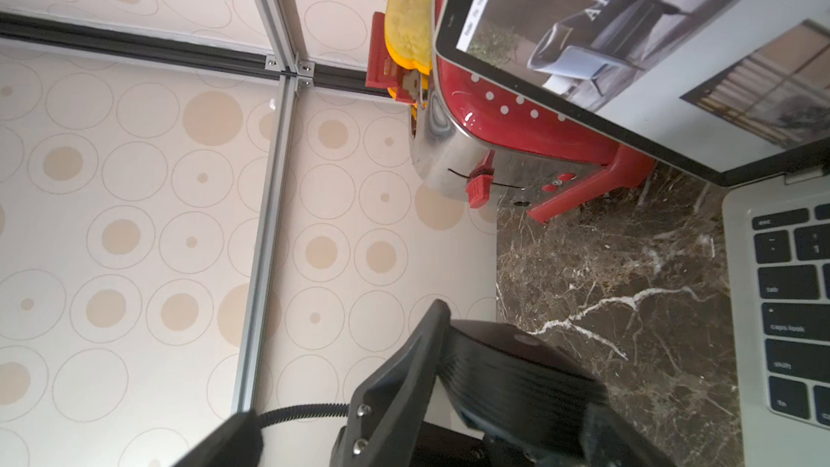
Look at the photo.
Input: I need to know whether the laptop is less than 80 millimetres from the hand's fingertips.
Output: No
